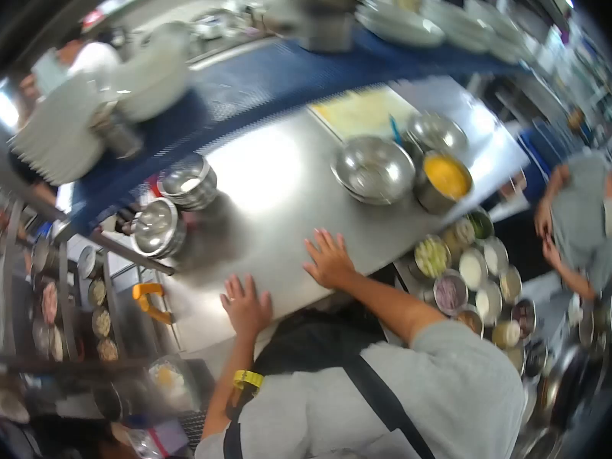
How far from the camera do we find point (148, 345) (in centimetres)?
106.6

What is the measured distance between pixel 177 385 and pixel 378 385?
117.4 cm

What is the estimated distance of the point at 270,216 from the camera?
0.729 meters

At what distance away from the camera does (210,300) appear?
632 mm

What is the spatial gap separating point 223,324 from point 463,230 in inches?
28.74

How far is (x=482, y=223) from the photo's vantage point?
2.211ft

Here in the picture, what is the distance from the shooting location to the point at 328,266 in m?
0.593

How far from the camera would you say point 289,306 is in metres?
0.596

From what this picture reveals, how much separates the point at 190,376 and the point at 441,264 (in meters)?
1.217

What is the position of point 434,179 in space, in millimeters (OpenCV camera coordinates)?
(389, -149, 620)

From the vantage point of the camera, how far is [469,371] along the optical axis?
0.153 m

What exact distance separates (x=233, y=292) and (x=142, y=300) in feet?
0.836

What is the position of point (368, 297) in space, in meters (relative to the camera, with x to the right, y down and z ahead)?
(0.141, 0.153, 0.500)

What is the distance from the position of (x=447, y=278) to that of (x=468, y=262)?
9.4cm

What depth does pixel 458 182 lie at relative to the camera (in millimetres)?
622

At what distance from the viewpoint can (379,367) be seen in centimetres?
21.2

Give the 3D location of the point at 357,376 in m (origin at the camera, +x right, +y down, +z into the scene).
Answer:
(0.058, 0.160, 0.216)

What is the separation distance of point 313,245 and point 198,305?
38.8cm
